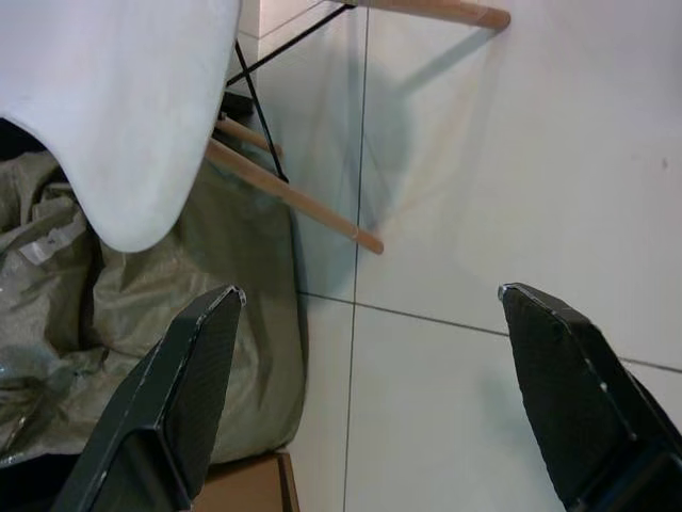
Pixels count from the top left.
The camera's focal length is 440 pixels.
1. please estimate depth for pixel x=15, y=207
about 579 mm
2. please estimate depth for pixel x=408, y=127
about 695 mm
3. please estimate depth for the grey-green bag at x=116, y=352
about 680 mm
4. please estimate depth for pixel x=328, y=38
about 821 mm
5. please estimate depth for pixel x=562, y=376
about 83 mm
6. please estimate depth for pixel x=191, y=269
about 673 mm
